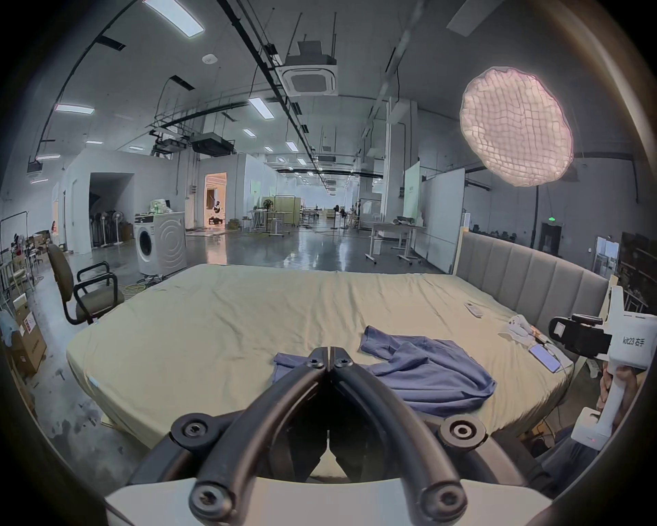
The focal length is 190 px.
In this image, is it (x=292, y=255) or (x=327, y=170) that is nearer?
(x=292, y=255)

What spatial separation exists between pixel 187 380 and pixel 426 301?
1.006 meters

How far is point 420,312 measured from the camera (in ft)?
2.588

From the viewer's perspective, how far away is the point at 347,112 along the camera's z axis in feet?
19.209

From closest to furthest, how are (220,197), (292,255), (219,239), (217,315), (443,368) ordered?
(443,368)
(217,315)
(292,255)
(219,239)
(220,197)

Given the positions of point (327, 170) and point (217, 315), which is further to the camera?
point (327, 170)

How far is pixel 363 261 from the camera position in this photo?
360.8 cm

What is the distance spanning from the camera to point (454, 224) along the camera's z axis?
268.3 cm

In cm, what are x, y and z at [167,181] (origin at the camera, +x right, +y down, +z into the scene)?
(-596.2, -305.1, 514.5)

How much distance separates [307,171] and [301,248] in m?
4.144

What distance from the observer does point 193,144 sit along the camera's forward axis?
481.5cm

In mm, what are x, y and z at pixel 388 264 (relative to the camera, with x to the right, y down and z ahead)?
(1092, 5, 3451)

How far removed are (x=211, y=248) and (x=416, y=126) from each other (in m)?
7.262

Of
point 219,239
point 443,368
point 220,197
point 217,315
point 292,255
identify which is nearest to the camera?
point 443,368

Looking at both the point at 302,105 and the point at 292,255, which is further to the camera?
the point at 302,105

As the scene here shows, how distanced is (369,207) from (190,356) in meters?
7.289

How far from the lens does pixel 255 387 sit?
378 millimetres

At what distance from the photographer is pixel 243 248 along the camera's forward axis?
13.601ft

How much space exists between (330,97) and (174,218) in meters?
6.330

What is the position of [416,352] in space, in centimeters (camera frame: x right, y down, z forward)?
(26.0, 26.1, 50.3)

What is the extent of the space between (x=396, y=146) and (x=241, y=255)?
570.5cm

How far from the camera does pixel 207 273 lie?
1.075 metres

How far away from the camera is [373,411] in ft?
0.197
